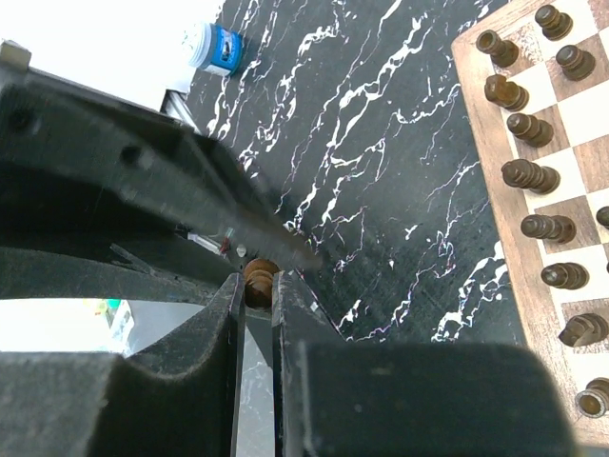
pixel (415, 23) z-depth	37.9 centimetres
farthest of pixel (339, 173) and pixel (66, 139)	pixel (339, 173)
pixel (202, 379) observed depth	5.7 centimetres
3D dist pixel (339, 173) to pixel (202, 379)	39.4 centimetres
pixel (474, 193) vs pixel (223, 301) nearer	pixel (223, 301)
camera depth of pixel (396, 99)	39.0 centimetres
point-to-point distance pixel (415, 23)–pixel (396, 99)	6.8 centimetres
